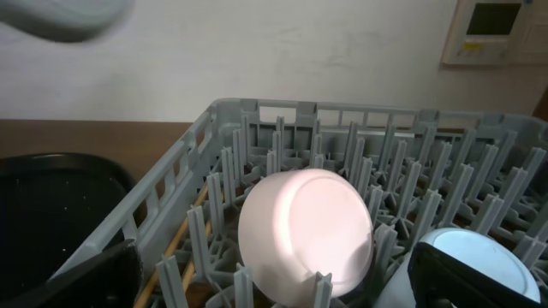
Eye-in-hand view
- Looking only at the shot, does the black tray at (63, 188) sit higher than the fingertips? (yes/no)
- Yes.
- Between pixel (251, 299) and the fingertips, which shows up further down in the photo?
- Pixel (251, 299).
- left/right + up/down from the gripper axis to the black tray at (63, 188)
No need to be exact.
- Left 0.31 m / down 0.15 m.
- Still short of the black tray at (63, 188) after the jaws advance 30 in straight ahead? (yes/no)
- No.
